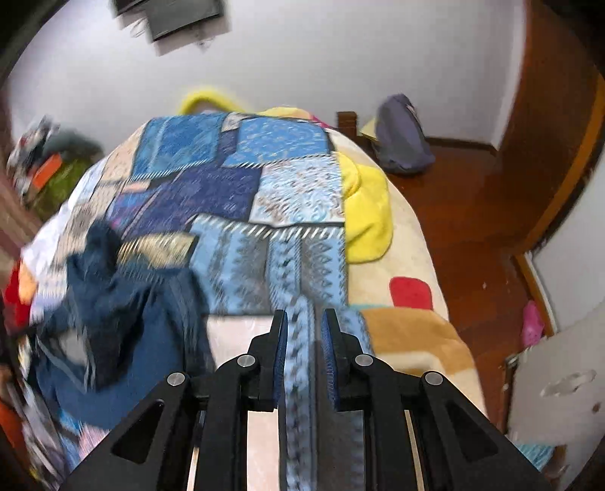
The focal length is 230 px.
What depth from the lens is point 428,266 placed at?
0.34m

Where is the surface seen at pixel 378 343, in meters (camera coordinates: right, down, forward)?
(0.068, 0.082, 0.195)

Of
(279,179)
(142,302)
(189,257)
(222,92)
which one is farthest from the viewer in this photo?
(222,92)

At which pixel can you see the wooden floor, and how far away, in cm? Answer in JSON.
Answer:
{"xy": [473, 211], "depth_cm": 100.3}

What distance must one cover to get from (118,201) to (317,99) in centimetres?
115.3

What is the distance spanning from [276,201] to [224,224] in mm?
81

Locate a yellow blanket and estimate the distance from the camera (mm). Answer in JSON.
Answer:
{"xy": [367, 211], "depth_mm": 301}

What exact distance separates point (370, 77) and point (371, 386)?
1443 millimetres

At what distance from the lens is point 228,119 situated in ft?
1.59

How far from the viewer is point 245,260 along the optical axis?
0.833 feet

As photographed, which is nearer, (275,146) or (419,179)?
(275,146)

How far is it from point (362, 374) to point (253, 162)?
38.8 cm

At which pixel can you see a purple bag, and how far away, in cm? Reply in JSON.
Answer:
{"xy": [401, 135], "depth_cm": 107.2}

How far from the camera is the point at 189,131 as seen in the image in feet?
1.59

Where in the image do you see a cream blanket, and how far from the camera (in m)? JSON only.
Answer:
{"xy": [416, 340], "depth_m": 0.207}

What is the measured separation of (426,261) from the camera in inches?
13.48

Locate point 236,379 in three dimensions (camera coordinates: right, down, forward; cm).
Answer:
(-2.3, 4.1, 6.7)

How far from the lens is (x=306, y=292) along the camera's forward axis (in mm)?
255

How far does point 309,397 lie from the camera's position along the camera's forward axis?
6.20 inches

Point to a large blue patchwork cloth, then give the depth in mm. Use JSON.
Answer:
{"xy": [242, 196], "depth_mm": 315}

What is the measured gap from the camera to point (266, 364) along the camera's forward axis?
78 mm

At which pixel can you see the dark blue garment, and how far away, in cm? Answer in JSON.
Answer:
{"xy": [121, 302], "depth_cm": 17.0}

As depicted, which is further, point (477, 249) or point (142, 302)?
point (477, 249)
